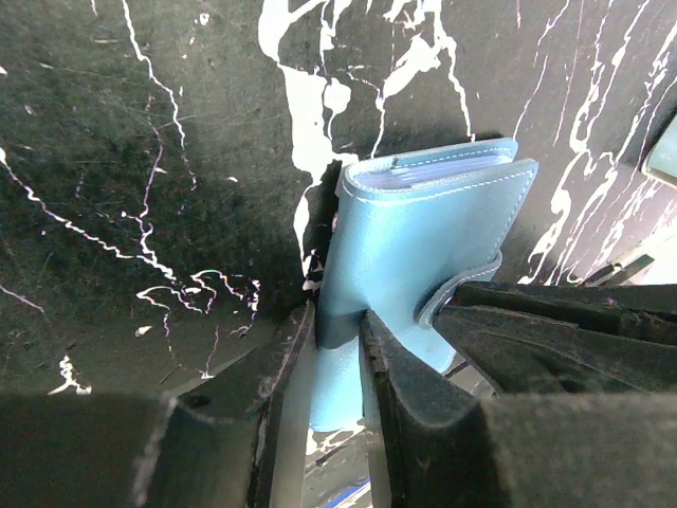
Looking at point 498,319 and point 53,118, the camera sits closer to point 53,118.
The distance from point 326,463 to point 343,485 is 4.9 cm.
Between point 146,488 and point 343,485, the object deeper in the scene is point 343,485.
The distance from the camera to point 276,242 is 12.4 cm.
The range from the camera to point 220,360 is 13.8 cm.
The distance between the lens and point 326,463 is 24.8 cm.
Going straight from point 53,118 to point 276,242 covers 6.0 cm.
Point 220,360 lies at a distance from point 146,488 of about 10.7 cm.
